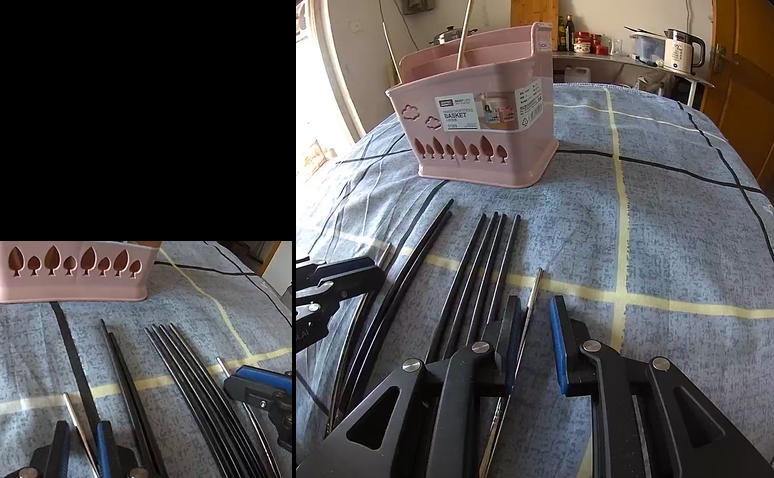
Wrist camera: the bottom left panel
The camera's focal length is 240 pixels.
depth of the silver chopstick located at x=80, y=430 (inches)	4.7
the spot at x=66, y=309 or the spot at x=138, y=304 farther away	spot at x=138, y=304
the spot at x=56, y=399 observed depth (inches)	4.9
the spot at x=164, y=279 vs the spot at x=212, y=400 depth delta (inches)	3.5
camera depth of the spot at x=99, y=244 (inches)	6.3
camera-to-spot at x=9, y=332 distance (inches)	5.5
